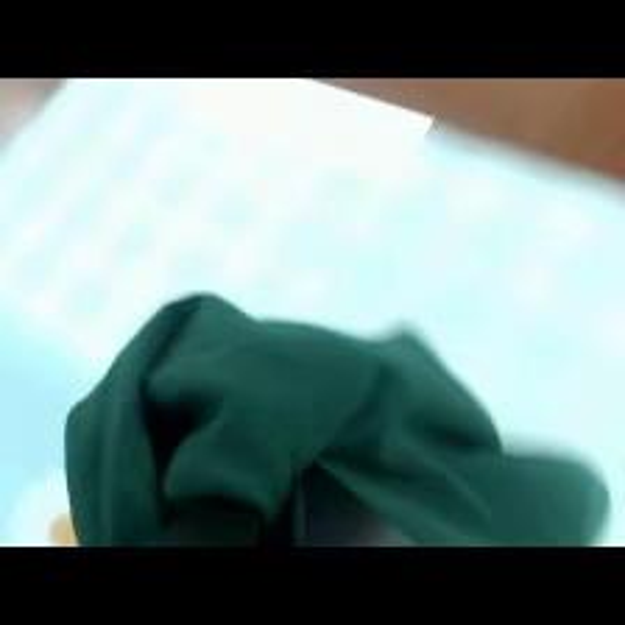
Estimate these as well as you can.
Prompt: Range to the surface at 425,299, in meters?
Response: roughly 0.525 m

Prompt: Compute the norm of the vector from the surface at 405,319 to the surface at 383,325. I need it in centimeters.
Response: roughly 1.9 cm

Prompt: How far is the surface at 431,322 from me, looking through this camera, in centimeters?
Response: roughly 51.6 cm

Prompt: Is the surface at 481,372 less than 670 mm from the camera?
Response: yep

